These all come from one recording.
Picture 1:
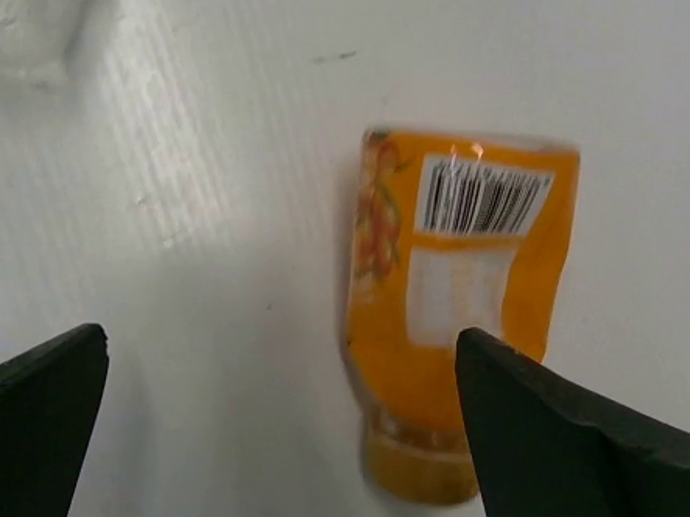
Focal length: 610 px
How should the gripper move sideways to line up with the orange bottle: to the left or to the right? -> Right
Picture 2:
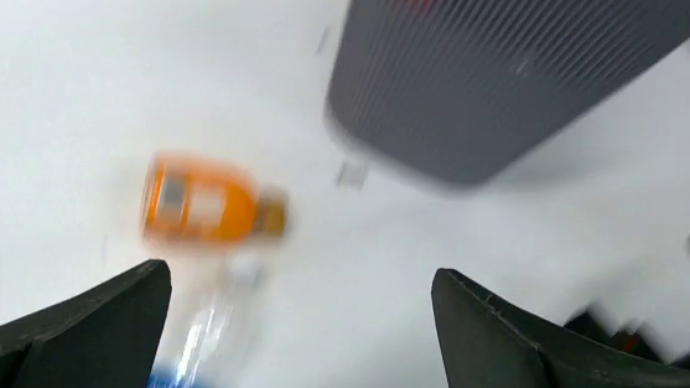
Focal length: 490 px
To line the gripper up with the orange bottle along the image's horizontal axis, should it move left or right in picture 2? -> Left
